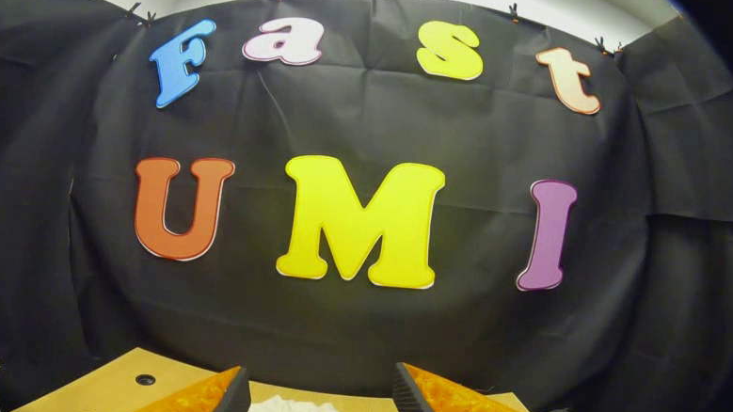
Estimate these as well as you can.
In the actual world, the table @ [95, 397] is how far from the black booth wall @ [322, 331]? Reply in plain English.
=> The straight-line distance between the table @ [95, 397] and the black booth wall @ [322, 331] is 62.3 centimeters.
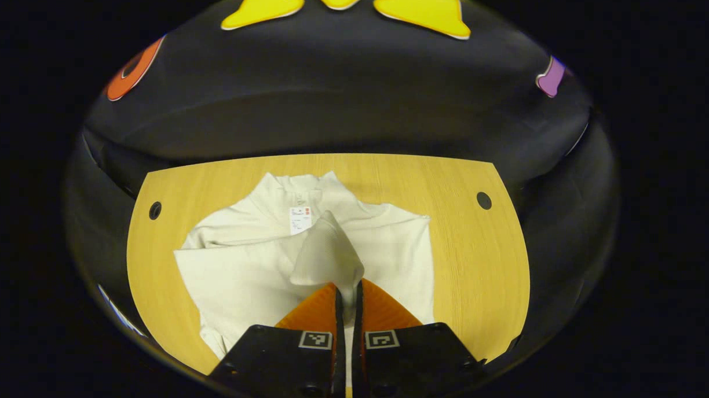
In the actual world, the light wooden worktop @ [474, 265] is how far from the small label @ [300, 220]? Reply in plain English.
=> The straight-line distance between the light wooden worktop @ [474, 265] and the small label @ [300, 220] is 34.0 centimeters.
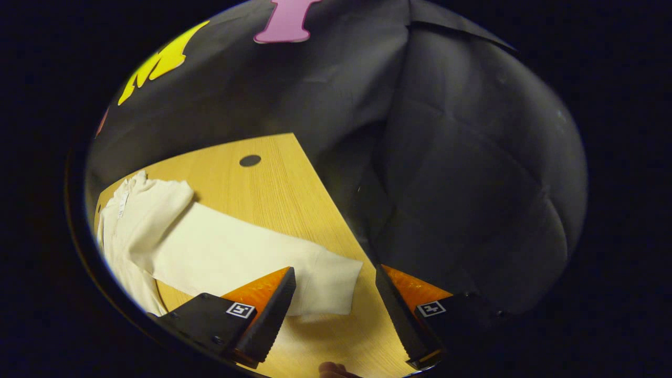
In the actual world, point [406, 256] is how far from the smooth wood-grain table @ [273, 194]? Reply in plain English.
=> The straight-line distance between point [406, 256] and the smooth wood-grain table @ [273, 194] is 54.4 centimeters.
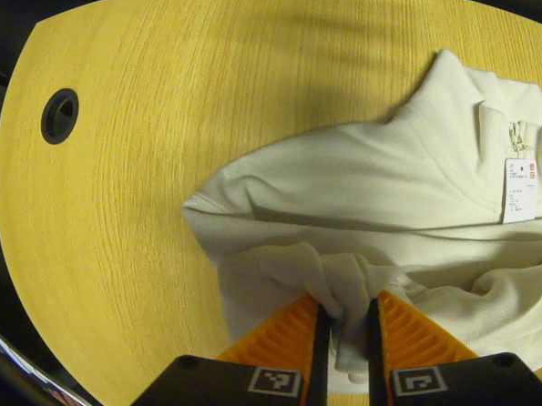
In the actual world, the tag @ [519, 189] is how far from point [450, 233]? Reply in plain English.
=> The straight-line distance between the tag @ [519, 189] and point [450, 233] is 6.4 centimeters.
